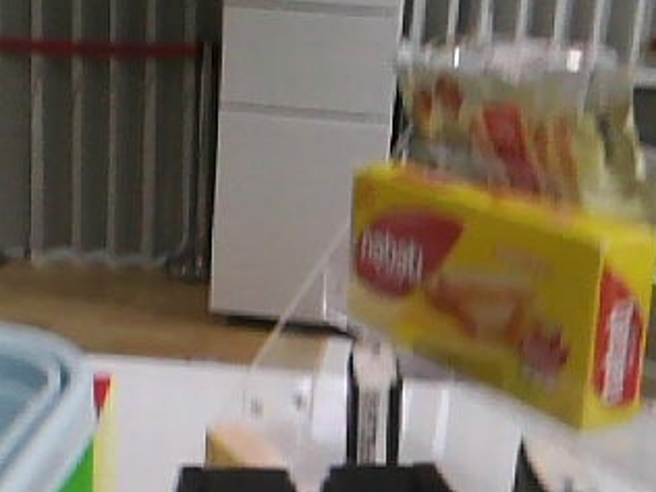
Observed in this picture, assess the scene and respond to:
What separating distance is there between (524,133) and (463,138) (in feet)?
0.160

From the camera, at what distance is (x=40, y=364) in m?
0.409

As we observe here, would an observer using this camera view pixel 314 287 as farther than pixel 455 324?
Yes

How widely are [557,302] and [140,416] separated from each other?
44.5 cm

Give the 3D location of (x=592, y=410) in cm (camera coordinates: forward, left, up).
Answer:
(47.6, -12.2, -7.6)

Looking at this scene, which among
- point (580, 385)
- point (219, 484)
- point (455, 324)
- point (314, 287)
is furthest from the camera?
point (314, 287)

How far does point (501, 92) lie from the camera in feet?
1.759

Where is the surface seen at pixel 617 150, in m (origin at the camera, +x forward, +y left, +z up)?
(0.521, -0.145, 0.048)

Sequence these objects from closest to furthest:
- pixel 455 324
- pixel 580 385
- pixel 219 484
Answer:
1. pixel 219 484
2. pixel 580 385
3. pixel 455 324

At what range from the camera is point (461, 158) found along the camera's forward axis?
58.9cm

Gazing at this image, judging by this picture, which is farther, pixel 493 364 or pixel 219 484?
pixel 493 364

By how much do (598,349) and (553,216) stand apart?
6.7 cm

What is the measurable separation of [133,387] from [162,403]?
0.045 meters

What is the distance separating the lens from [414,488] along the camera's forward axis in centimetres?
11.1

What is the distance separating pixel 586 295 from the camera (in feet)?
1.520

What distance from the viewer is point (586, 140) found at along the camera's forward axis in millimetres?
516

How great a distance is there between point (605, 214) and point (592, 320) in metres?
0.068

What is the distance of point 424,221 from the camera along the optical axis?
0.556 m

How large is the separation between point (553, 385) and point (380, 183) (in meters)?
0.162

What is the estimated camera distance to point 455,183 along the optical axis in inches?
22.16

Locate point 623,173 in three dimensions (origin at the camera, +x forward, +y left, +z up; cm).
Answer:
(52.4, -14.9, 3.6)

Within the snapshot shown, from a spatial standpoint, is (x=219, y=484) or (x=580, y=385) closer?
(x=219, y=484)

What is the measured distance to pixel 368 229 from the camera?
1.967ft
